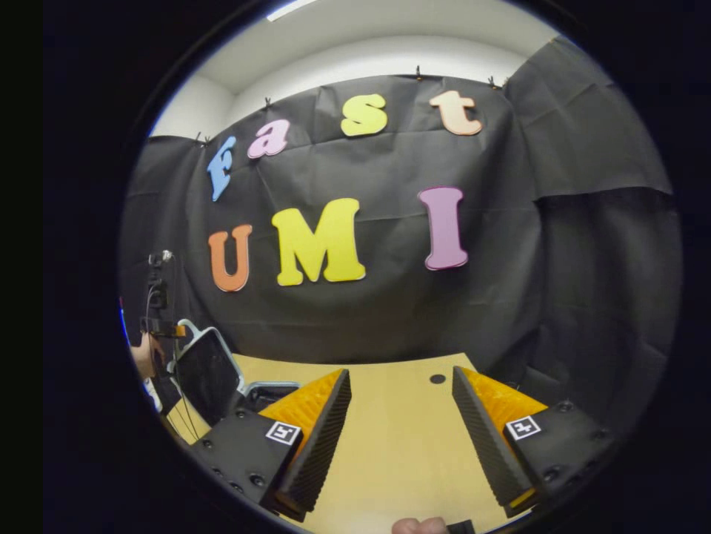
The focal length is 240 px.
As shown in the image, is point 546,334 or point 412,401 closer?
point 412,401

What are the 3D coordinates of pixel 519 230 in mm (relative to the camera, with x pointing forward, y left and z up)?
(750, -641, 173)

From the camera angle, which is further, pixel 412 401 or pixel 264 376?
pixel 264 376

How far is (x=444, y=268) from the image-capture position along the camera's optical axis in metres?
0.768

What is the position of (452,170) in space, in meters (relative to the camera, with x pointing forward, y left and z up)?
(0.737, -0.337, 0.406)

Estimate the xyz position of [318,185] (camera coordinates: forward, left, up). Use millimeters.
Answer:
(817, 147, 338)

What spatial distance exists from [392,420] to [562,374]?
2.739ft

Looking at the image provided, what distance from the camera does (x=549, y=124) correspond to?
1.800ft

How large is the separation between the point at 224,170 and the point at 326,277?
83.3 centimetres

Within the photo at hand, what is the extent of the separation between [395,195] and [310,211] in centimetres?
30.9

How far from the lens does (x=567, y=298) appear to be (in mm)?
651

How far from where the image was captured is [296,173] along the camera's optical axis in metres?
0.830

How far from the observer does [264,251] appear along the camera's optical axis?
0.881 m

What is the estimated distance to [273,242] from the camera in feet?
2.850

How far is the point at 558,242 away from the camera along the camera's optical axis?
0.688 m

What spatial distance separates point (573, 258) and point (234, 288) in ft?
4.691

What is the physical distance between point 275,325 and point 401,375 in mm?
536

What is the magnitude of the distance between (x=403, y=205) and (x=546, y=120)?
0.835 metres

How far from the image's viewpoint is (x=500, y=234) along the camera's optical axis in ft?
2.481

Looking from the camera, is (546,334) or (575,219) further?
(546,334)

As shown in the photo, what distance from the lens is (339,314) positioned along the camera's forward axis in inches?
32.62
